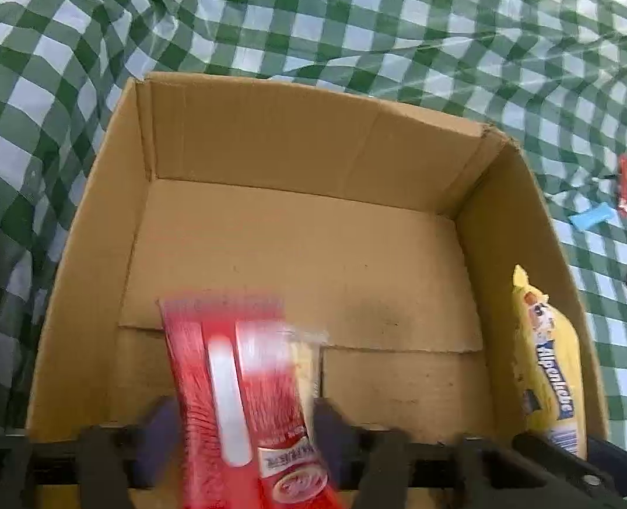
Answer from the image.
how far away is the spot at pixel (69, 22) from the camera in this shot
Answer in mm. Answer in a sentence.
The picture puts the spot at pixel (69, 22) at a depth of 281 mm.
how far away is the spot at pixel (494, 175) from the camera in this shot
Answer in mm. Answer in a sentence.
The picture puts the spot at pixel (494, 175) at a depth of 313 mm.
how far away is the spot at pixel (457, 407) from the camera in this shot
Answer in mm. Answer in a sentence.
The picture puts the spot at pixel (457, 407) at a depth of 274 mm.
